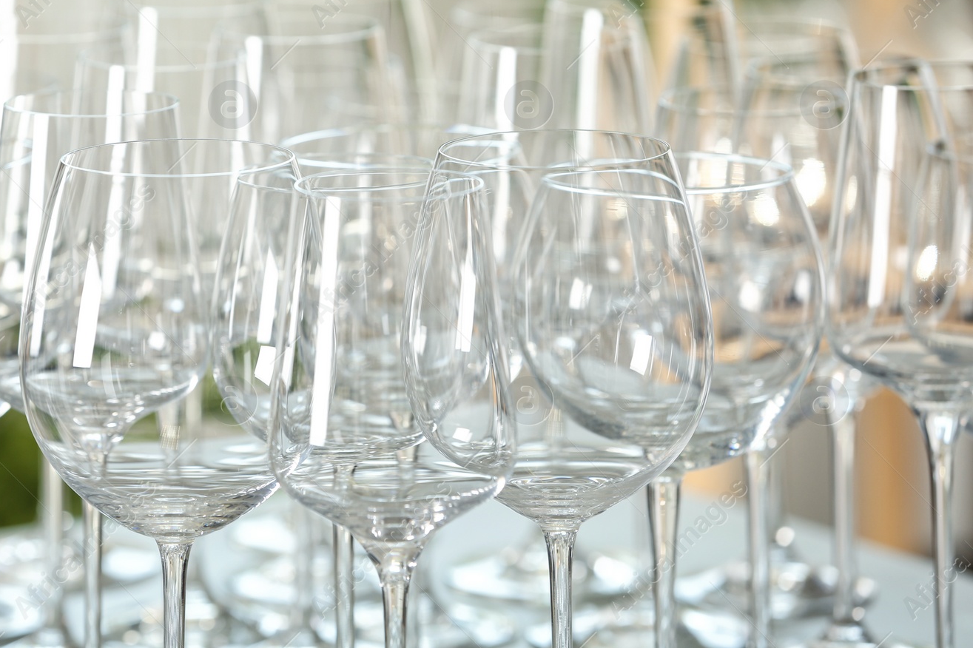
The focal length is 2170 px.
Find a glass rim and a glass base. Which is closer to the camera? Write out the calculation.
Glass rim: at (570, 132), depth: about 64.4 cm
Glass base: at (786, 589), depth: about 80.9 cm
Compare the depths: 64.4 < 80.9
Answer: glass rim
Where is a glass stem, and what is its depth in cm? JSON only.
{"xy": [842, 506], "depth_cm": 79.6}
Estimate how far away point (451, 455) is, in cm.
58.6
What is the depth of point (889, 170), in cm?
67.8
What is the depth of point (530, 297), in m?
0.606
